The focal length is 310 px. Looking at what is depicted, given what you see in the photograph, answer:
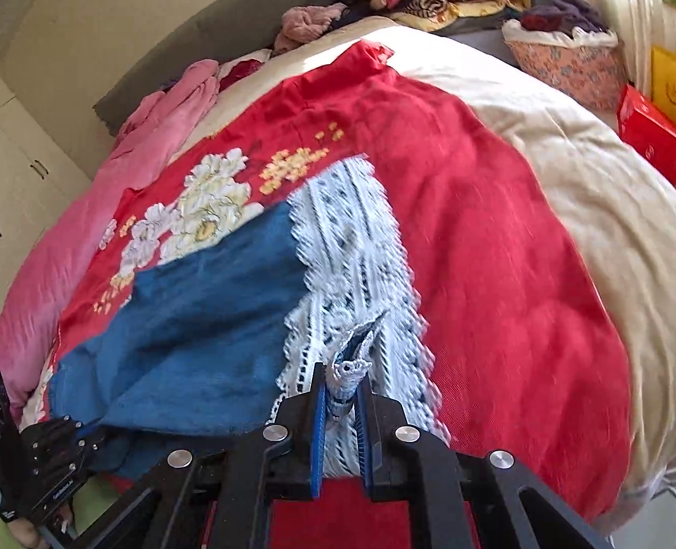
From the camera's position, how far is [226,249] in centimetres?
26.8

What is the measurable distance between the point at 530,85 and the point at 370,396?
1.357 feet

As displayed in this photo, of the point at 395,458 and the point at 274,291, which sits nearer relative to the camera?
the point at 395,458

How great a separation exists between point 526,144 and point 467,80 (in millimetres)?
188

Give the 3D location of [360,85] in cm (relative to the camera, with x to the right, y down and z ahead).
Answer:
(3.5, -30.9, 43.3)

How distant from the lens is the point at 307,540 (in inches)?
5.30

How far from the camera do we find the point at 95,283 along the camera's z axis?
476 millimetres

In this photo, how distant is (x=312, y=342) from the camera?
16.4cm

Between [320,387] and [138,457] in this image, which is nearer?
[320,387]

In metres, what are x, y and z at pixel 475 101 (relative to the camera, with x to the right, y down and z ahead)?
(0.151, -0.196, 0.280)

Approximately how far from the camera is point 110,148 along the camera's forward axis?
2.020 metres

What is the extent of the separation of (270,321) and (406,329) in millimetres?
97

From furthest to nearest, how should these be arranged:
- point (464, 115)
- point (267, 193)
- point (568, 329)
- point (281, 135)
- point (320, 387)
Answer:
point (281, 135), point (267, 193), point (464, 115), point (568, 329), point (320, 387)

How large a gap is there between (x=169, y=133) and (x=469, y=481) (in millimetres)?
1190

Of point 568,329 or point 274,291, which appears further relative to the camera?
point 274,291

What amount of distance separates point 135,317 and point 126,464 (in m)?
0.164

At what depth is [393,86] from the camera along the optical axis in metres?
0.389

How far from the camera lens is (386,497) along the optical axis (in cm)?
6.0

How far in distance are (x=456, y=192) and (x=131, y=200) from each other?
0.831m

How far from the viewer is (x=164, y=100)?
3.875 ft

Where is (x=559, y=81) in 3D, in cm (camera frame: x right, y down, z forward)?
(89.2, -81.3, 82.5)

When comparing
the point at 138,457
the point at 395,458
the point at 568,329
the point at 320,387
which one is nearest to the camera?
the point at 395,458

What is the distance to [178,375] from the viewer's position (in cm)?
21.6
